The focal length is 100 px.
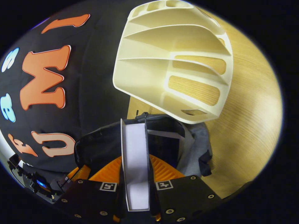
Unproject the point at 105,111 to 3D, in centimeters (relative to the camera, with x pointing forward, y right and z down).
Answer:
(54.9, -26.3, -0.2)

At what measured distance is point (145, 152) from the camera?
0.119 metres

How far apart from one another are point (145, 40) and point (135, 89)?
17.8 cm

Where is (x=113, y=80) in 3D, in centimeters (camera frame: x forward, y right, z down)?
(24.1, -9.3, -9.6)

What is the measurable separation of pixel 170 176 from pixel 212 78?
0.783ft

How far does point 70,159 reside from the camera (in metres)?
0.410

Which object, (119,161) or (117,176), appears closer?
(117,176)

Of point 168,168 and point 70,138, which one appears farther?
point 70,138

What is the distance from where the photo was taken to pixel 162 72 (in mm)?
304

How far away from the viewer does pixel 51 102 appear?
0.976 ft

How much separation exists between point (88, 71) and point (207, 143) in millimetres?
556

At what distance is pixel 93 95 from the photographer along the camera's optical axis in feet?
1.477

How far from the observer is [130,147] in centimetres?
12.1

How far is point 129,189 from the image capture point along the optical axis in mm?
92

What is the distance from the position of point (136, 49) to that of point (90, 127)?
0.530 meters

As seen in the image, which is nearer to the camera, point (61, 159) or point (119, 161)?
point (119, 161)

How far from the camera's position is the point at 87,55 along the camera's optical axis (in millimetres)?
330

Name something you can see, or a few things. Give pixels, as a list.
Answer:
- shelf (172,59)
- open bag (194,149)
